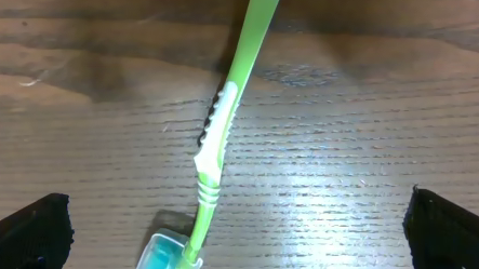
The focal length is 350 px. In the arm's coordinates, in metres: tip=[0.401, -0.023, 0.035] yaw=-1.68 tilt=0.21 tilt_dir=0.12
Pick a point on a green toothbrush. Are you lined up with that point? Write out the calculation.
Green toothbrush: at (234, 102)
Going straight down, the gripper lands at: (234, 144)
Error right in the picture ≈ 0.000 m
Error up in the picture ≈ 0.020 m
Picture right, in the arm's axes = (cos(yaw), sin(yaw)) = (cos(-1.68), sin(-1.68)) = (-0.109, -0.994)
Picture up, in the arm's axes = (-sin(yaw), cos(yaw)) = (0.994, -0.109)
Move = error right × picture right + error up × picture up = 0.000 × (-0.109, -0.994) + 0.020 × (0.994, -0.109) = (0.020, -0.002) m
Goal = tip + move = (0.401, -0.023) + (0.020, -0.002) = (0.421, -0.025) m
Length of the move = √(0.020² + (-0.002)²) = 0.02010 m
Lined up (within 0.02 m)? 0.02010 ≥ 0.02, so no
